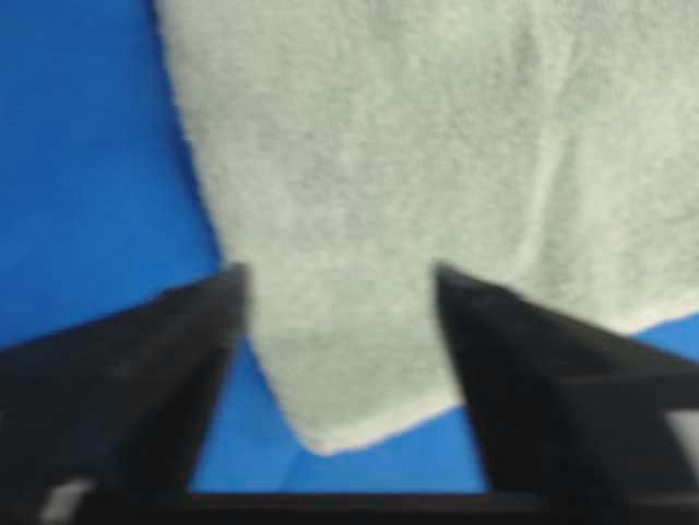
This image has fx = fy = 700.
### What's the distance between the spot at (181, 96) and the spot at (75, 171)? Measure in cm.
roughly 4.4 centimetres

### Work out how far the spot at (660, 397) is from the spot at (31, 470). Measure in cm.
roughly 8.2 centimetres

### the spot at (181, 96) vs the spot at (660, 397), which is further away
the spot at (181, 96)

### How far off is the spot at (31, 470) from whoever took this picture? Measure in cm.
roughly 8.9 centimetres

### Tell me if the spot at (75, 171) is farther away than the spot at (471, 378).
yep

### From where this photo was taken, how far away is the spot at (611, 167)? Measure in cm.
roughly 23.2 centimetres

